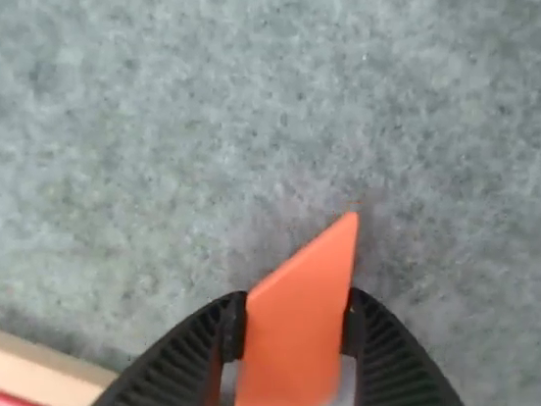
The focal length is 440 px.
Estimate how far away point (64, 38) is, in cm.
11.0
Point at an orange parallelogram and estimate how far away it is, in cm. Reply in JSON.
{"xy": [288, 378], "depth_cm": 11.6}
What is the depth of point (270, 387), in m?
0.12
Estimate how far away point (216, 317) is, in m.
0.11
